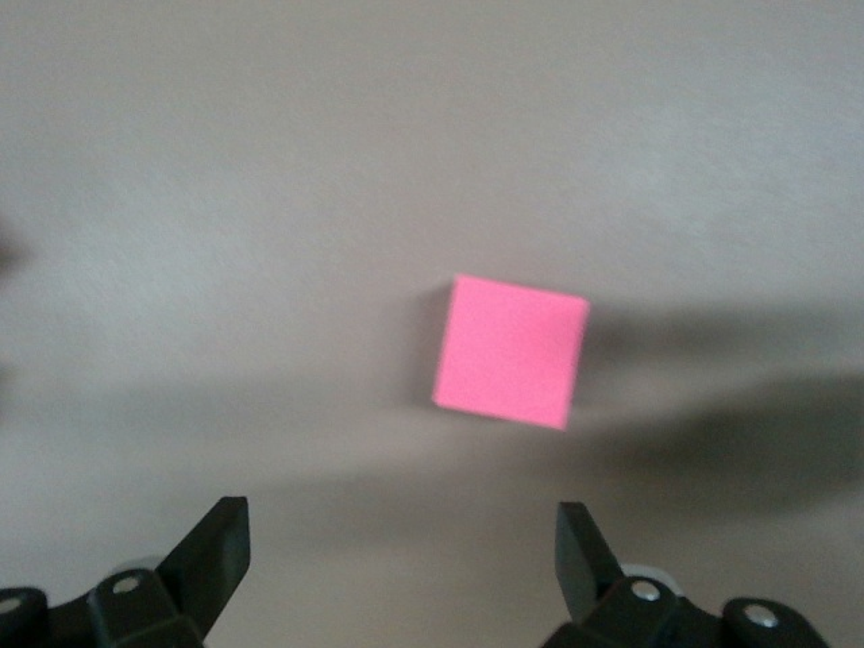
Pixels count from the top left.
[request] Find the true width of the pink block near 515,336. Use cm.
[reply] Around 6.0 centimetres, I'd say.
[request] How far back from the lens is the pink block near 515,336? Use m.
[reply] The depth is 0.234 metres.
